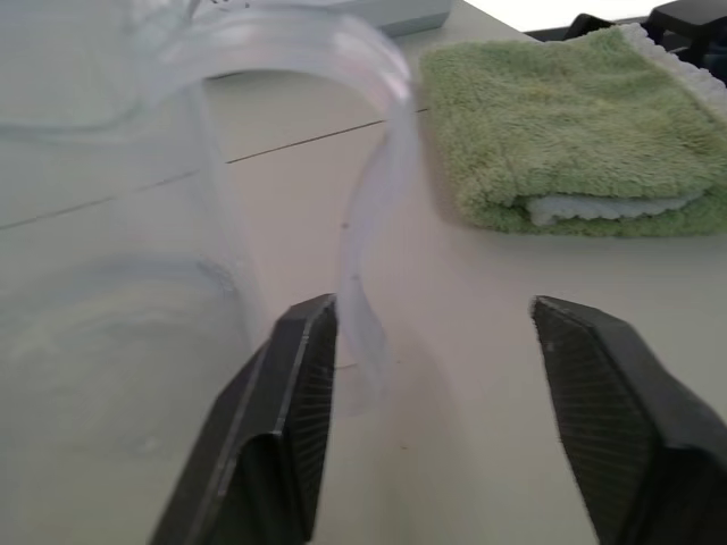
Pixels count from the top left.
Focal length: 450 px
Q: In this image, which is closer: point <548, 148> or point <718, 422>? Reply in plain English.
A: Point <718, 422> is the nearer one.
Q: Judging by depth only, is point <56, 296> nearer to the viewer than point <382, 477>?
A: no
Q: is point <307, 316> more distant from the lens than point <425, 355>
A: no
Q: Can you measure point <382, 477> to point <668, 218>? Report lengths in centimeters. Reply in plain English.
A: About 15.8 cm.
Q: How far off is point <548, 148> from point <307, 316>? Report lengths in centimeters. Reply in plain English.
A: Straight line: 14.8 cm.
